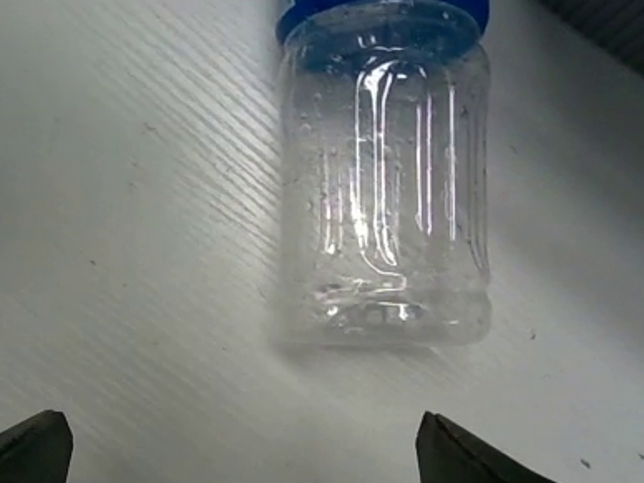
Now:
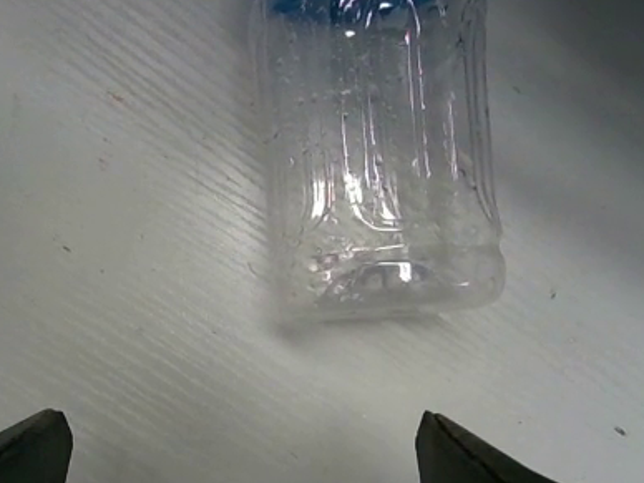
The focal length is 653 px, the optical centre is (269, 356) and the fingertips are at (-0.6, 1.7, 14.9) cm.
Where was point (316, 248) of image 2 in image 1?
[323, 280]
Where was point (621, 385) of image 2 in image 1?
[589, 422]
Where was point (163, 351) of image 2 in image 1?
[175, 363]
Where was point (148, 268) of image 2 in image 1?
[167, 285]
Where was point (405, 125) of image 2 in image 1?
[411, 182]
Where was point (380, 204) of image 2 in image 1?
[385, 251]
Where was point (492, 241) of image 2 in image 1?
[481, 288]
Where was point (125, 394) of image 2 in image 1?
[136, 400]
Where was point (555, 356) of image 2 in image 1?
[531, 391]
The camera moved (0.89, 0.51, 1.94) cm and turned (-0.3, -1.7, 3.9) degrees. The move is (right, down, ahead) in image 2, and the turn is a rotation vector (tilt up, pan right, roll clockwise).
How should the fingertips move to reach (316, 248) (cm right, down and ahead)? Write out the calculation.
Match in image 1: (323, 280)
Lens distortion: small
With the camera's turn undone = (323, 280) rotated by (0.3, 1.7, -3.9) degrees = (337, 272)
Parallax in y = 272 - 248 = 24 px
Pixels from centre = 272 - 356 = -84 px
Depth = (focal length * move down - pixels from centre * move ahead) / parallax = (653 * 0.51 - (-84) * 1.94) / 24 = (333.03 - (-162.96)) / 24 = 495.99 / 24 = 20.7 cm
Right of the camera = (x - centre x) * depth / focal length = (316 - 269) * 20.7 / 653 = 1.5 cm
Down from the camera = (y - centre y) * depth / focal length = (248 - 356) * 20.7 / 653 = -3.4 cm
From the fingertips = (right, down, depth) - fingertips = (1.5, -3.4, 20.7) - (-0.6, 1.7, 14.9) = (2.1, -5.1, 5.8) cm
Between the fingers? no
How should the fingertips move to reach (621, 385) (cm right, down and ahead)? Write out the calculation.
Match in image 1: (589, 422)
Lens distortion: small, but the shift is too small to rely on once the turn is undone
Estimated depth: about 21.5 cm
Right of the camera = (x - centre x) * depth / focal length = (621 - 269) * 21.5 / 653 = 11.6 cm
Down from the camera = (y - centre y) * depth / focal length = (385 - 356) * 21.5 / 653 = 1.0 cm
From the fingertips = (right, down, depth) - fingertips = (11.6, 1.0, 21.5) - (-0.6, 1.7, 14.9) = (12.2, -0.7, 6.6) cm
Between the fingers? no
